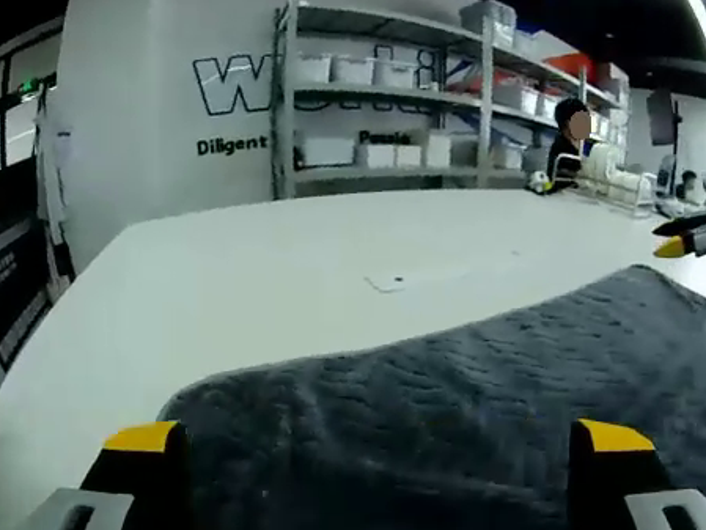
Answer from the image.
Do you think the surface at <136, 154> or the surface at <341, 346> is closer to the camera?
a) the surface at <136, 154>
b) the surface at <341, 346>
b)
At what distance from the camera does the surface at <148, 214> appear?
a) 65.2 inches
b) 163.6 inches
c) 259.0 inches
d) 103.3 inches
a)
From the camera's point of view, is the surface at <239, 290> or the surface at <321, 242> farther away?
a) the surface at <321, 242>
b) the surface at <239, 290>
a)
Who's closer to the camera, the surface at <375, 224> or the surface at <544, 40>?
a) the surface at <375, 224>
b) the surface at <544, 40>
a)
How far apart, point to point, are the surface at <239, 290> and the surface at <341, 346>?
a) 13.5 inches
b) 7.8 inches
b)
